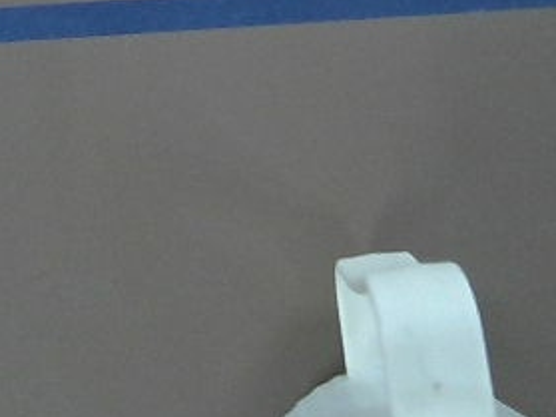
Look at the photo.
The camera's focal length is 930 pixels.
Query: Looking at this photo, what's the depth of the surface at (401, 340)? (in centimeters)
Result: Around 18.5 centimeters.
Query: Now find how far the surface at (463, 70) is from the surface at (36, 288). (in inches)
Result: About 5.1 inches apart.
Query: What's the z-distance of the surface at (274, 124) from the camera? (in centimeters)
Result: 25.3 centimeters, roughly.
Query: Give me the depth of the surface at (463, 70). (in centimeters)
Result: The depth is 25.4 centimeters.
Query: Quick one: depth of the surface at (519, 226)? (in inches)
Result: 10.0 inches.
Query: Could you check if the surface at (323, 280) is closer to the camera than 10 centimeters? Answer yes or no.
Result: no
